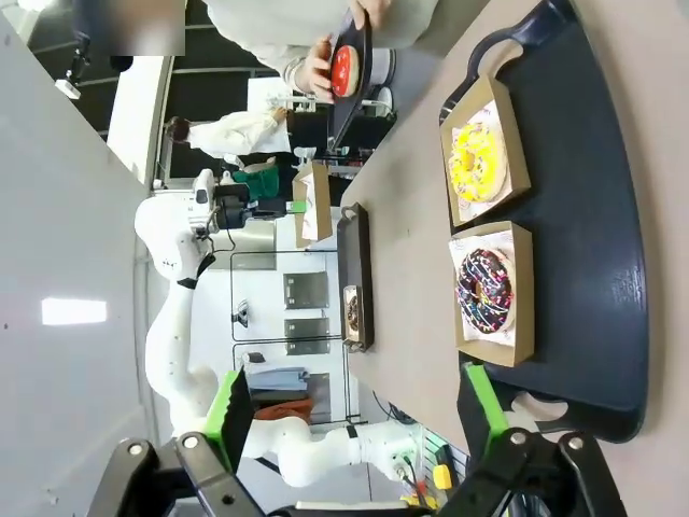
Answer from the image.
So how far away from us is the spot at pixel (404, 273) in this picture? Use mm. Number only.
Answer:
743
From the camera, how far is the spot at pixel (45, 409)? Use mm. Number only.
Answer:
1854
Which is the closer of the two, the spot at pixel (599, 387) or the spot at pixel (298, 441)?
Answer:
spot at pixel (599, 387)
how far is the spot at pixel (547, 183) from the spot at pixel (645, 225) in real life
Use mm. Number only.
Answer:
120
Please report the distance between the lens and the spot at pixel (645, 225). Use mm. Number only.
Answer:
234
